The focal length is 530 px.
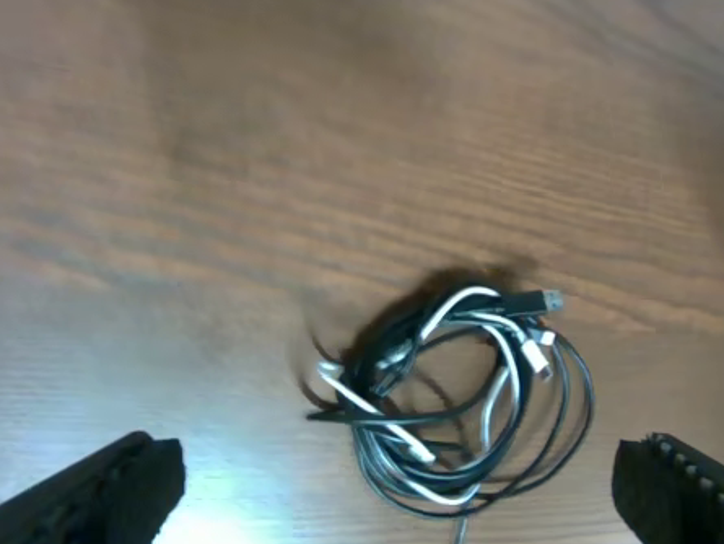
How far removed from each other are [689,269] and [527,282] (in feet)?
0.522

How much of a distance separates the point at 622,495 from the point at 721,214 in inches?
16.12

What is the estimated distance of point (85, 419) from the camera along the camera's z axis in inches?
10.56

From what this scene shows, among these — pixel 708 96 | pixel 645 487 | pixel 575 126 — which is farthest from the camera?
pixel 708 96

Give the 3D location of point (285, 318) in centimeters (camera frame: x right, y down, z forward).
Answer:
(-4.2, 2.6, 29.8)

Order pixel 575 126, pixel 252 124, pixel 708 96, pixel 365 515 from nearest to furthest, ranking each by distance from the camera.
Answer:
pixel 252 124 < pixel 365 515 < pixel 575 126 < pixel 708 96

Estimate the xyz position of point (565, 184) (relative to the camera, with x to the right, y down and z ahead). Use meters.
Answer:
(0.141, -0.061, 0.359)

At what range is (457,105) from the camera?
32.7cm

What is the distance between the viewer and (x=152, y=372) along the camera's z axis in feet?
0.909

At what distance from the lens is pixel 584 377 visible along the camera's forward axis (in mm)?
372

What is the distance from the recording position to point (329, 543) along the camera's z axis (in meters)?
0.315

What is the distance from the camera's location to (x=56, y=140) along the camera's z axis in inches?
10.14

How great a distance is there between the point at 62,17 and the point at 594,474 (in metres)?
0.434

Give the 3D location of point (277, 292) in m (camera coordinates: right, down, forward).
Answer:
(-0.046, 0.011, 0.296)

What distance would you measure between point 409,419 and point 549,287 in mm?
144

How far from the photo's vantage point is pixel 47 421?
263 millimetres

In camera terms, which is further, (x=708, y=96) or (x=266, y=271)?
(x=708, y=96)

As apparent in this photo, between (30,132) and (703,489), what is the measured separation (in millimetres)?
288

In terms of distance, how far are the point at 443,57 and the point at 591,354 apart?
23.1cm

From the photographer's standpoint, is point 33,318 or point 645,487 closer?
point 645,487

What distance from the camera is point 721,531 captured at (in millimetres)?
72

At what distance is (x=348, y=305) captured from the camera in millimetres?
310
